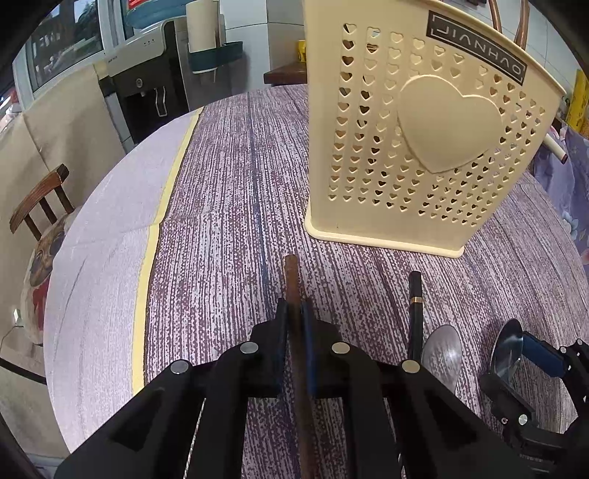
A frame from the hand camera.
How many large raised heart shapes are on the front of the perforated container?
One
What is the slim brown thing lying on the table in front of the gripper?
It is a chopstick.
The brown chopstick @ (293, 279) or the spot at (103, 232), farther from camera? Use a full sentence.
In this photo, of the brown chopstick @ (293, 279) and the spot at (103, 232), the more distant one is the spot at (103, 232).
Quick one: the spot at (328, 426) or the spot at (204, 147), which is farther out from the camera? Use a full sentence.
Of the spot at (204, 147) and the spot at (328, 426), the one with the larger depth is the spot at (204, 147).
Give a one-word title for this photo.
Tabletop
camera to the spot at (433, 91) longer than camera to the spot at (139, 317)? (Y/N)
N.
